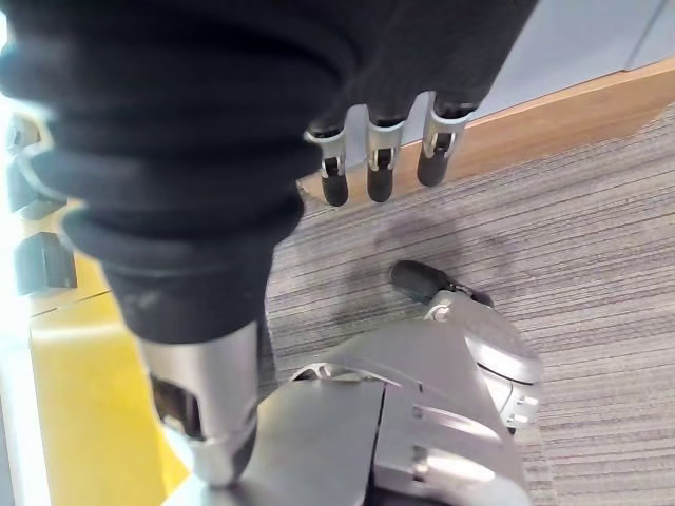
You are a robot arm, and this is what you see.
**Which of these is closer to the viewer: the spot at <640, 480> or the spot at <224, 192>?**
spot at <224, 192>

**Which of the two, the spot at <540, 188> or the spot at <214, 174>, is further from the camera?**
spot at <540, 188>

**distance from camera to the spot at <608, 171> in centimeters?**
59.5

